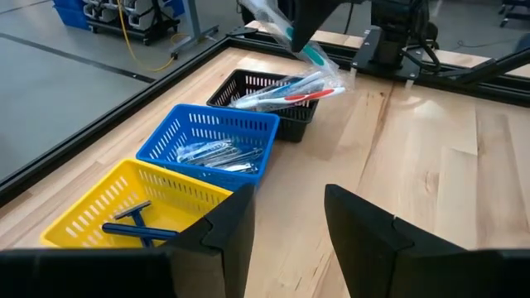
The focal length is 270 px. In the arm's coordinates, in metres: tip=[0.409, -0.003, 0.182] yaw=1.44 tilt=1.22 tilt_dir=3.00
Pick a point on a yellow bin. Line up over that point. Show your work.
Yellow bin: pixel (138, 182)
Spot straight below the gripper: below the image
Error right in the image ≈ -0.162 m
Error up in the image ≈ 0.151 m
Image right, in the arm's axes = (cos(yaw), sin(yaw)) = (cos(1.44), sin(1.44)) = (0.130, 0.991)
Image up, in the arm's axes = (-sin(yaw), cos(yaw)) = (-0.991, 0.130)
Move = error right × image right + error up × image up = -0.162 × (0.130, 0.991) + 0.151 × (-0.991, 0.130) = (-0.171, -0.141) m
New position = tip + move = (0.409, -0.003) + (-0.171, -0.141) = (0.238, -0.144) m
Length of the move = √((-0.171)² + (-0.141)²) = 0.222 m
Lined up already (within 0.02 m)? 0.222 ≥ 0.02, so no
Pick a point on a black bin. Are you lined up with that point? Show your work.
Black bin: pixel (245, 82)
Spot straight below the gripper: below the image
Error right in the image ≈ -0.045 m
Error up in the image ≈ 0.363 m
Image right, in the arm's axes = (cos(yaw), sin(yaw)) = (cos(1.44), sin(1.44)) = (0.130, 0.991)
Image up, in the arm's axes = (-sin(yaw), cos(yaw)) = (-0.991, 0.130)
Move = error right × image right + error up × image up = -0.045 × (0.130, 0.991) + 0.363 × (-0.991, 0.130) = (-0.366, 0.003) m
New position = tip + move = (0.409, -0.003) + (-0.366, 0.003) = (0.043, 0.000) m
Length of the move = √((-0.366)² + 0.003²) = 0.366 m
Lined up (within 0.02 m)? 0.366 ≥ 0.02, so no
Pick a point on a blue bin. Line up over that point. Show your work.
Blue bin: pixel (195, 123)
Spot straight below the gripper: below the image
Error right in the image ≈ -0.113 m
Error up in the image ≈ 0.260 m
Image right, in the arm's axes = (cos(yaw), sin(yaw)) = (cos(1.44), sin(1.44)) = (0.130, 0.991)
Image up, in the arm's axes = (-sin(yaw), cos(yaw)) = (-0.991, 0.130)
Move = error right × image right + error up × image up = -0.113 × (0.130, 0.991) + 0.260 × (-0.991, 0.130) = (-0.272, -0.078) m
New position = tip + move = (0.409, -0.003) + (-0.272, -0.078) = (0.137, -0.081) m
Length of the move = √((-0.272)² + (-0.078)²) = 0.283 m
Lined up already (within 0.02 m)? 0.283 ≥ 0.02, so no
